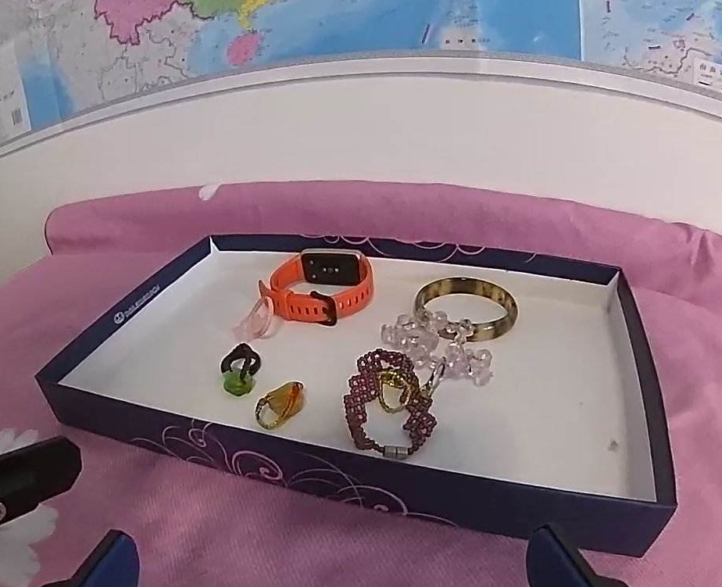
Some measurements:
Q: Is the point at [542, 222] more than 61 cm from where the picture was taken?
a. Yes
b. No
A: b
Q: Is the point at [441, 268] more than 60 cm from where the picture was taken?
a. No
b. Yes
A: a
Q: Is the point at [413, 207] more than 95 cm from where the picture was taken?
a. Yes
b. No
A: b
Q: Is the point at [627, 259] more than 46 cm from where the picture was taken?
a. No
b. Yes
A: a
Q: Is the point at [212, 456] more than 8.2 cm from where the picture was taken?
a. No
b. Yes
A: b
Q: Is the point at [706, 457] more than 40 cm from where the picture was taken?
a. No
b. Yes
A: a
